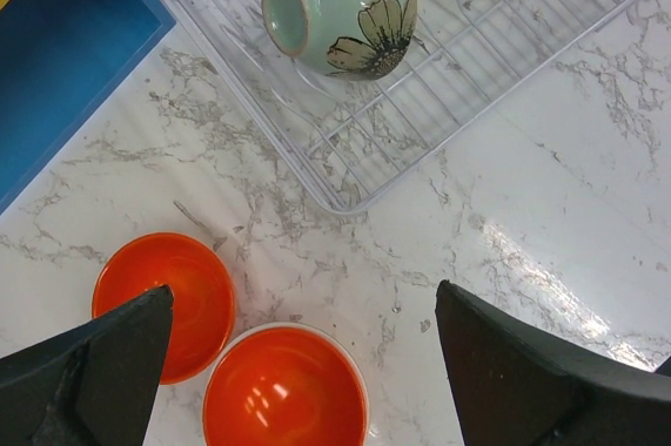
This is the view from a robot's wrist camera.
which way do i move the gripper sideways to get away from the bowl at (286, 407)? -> right
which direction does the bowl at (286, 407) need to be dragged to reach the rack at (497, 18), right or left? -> right
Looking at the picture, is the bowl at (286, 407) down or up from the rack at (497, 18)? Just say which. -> down
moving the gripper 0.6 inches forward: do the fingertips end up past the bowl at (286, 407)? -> nope
